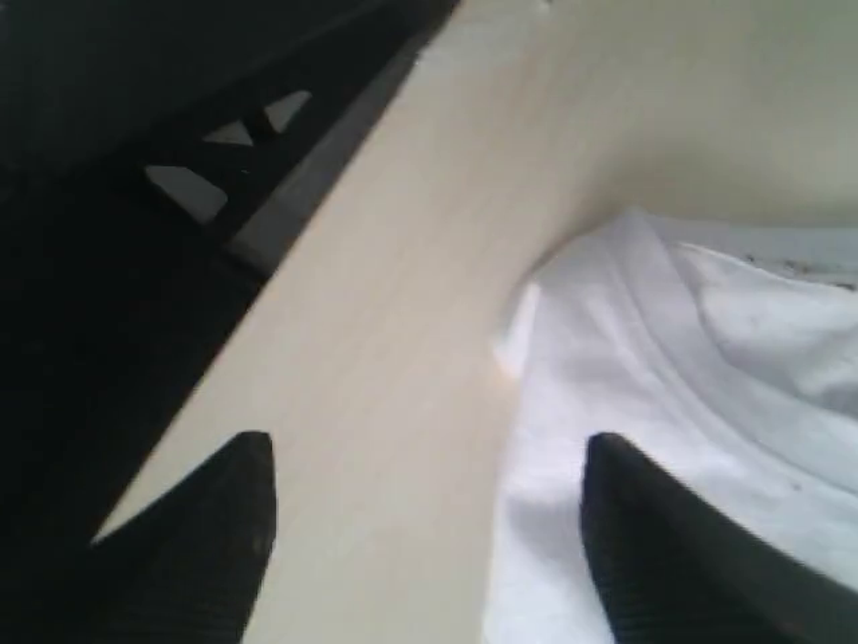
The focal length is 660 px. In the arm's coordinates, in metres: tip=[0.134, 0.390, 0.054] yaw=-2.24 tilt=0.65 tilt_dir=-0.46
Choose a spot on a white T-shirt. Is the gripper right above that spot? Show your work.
White T-shirt: pixel (699, 341)
Going straight down, the gripper lands at: (467, 482)
Gap right in the image ~ 0.065 m
Gap up in the image ~ 0.039 m
Image right, in the arm's axes = (cos(yaw), sin(yaw)) = (cos(-2.24), sin(-2.24)) = (-0.620, -0.784)
Image up, in the arm's axes = (-sin(yaw), cos(yaw)) = (0.784, -0.620)
Move = gap right * image right + gap up * image up = 0.065 * (-0.620, -0.784) + 0.039 * (0.784, -0.620) = (-0.010, -0.075) m
Target = tip + move = (0.134, 0.390) + (-0.010, -0.075) = (0.124, 0.315) m
Length of the move = sqrt((-0.010)**2 + (-0.075)**2) = 0.076 m
Lined up (within 0.02 m)? 0.076 >= 0.02, so no
